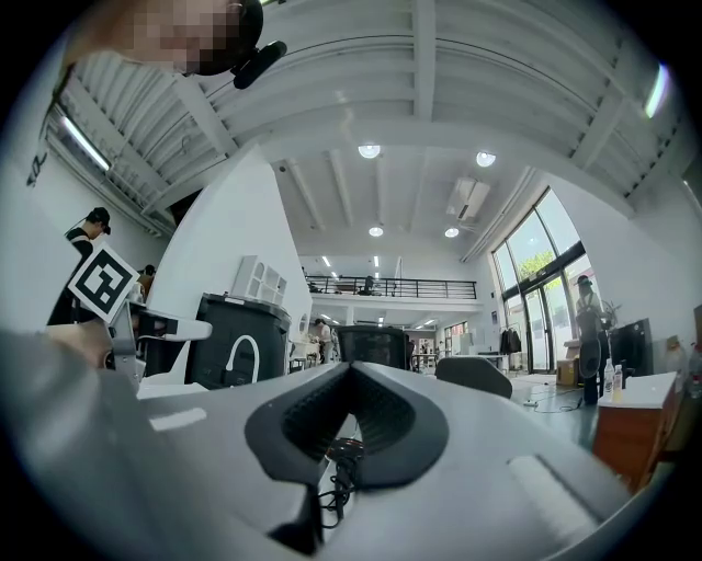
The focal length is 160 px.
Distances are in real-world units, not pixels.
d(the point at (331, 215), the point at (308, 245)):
1.7 m
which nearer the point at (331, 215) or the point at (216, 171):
the point at (216, 171)
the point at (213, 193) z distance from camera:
0.9 m
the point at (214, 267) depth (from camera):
1.7 m
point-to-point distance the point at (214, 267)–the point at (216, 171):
1.1 m
